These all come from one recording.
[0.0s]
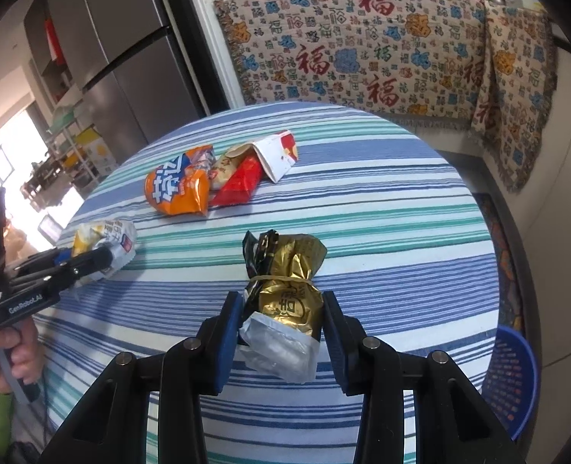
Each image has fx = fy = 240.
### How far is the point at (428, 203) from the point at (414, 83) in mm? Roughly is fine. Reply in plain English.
~734 millimeters

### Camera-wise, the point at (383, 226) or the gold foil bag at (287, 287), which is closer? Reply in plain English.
The gold foil bag at (287, 287) is closer.

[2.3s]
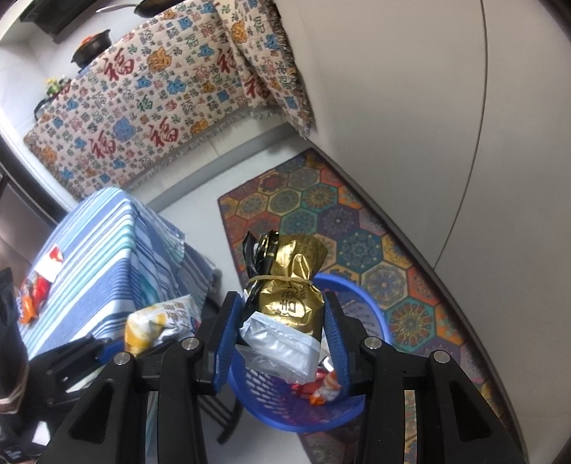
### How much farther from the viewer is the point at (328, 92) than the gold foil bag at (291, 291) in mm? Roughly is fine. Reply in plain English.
I'd say 392 millimeters.

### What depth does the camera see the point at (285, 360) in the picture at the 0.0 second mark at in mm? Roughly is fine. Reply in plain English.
About 90 millimeters from the camera.

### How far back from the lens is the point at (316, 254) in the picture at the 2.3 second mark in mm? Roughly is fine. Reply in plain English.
Approximately 130 millimeters.

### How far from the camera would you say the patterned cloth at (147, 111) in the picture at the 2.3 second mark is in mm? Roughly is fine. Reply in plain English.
I'd estimate 717 millimeters.

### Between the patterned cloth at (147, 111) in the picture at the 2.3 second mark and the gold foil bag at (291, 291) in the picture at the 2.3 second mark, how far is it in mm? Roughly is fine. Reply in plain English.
Around 952 millimeters, point to point.

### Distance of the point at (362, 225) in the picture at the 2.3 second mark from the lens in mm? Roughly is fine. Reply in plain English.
I'd estimate 705 millimeters.

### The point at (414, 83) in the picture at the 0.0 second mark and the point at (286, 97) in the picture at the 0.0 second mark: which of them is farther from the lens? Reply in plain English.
The point at (286, 97) in the picture at the 0.0 second mark is the more distant one.

